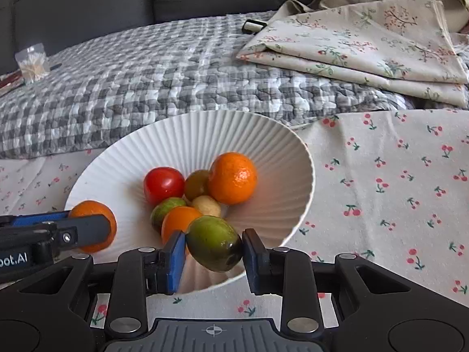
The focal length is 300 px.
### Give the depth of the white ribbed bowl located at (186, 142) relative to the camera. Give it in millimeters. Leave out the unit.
319

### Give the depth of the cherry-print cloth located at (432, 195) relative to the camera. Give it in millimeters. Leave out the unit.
214

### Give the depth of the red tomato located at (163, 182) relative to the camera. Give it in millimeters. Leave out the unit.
261

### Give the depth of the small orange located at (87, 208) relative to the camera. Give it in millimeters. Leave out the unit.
193

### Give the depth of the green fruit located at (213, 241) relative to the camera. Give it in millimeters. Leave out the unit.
128

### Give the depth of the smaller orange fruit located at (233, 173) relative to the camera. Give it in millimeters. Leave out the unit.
232

